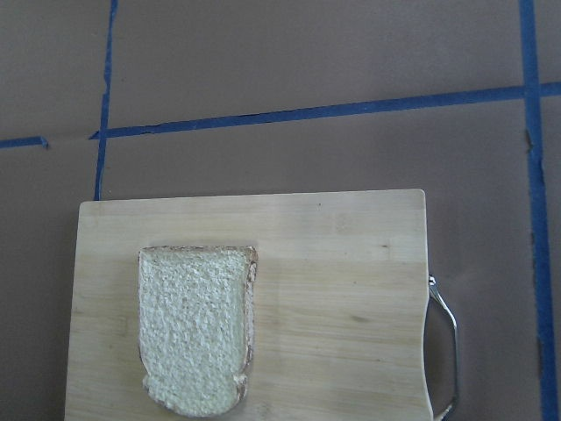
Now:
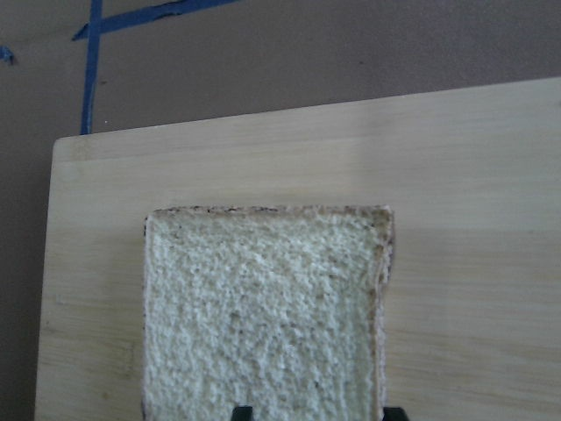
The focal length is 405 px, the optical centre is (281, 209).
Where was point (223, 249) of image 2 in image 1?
[178, 267]
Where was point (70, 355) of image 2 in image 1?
[90, 325]
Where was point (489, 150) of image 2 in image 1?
[293, 223]
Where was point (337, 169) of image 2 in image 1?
[231, 228]
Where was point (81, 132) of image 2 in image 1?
[94, 196]
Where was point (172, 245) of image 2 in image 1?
[153, 265]
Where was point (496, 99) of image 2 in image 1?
[297, 200]
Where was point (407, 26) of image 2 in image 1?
[267, 157]
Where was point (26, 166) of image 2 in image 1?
[58, 214]
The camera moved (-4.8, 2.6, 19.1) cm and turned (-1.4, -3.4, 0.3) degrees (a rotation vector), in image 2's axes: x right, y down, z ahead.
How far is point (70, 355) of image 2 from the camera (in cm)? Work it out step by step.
Same point in image 1: (90, 325)
Lens distortion: small
Corrected for the turn = (90, 325) rotated by (1.4, 3.4, -0.3) degrees = (120, 312)
Disparity in x = 120 - 70 = 50 px
Pixels from centre = 120 - 281 = -161 px
Depth = (focal length * move right - pixels from centre * move ahead) / disparity = (405 * (-4.8) - (-161) * 19.1) / 50 = (-1944 - (-3075.1)) / 50 = 1131.1 / 50 = 22.6 cm
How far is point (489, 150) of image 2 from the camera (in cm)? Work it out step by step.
Same point in image 1: (293, 223)
Lens distortion: small
Corrected for the turn = (293, 223) rotated by (1.4, 3.4, -0.3) degrees = (317, 213)
Disparity in x = 317 - 489 = -172 px
Pixels from centre = 317 - 281 = 36 px
Depth = (focal length * move right - pixels from centre * move ahead) / disparity = (405 * (-4.8) - 36 * 19.1) / (-172) = (-1944 - 687.6) / (-172) = -2631.6 / (-172) = 15.3 cm
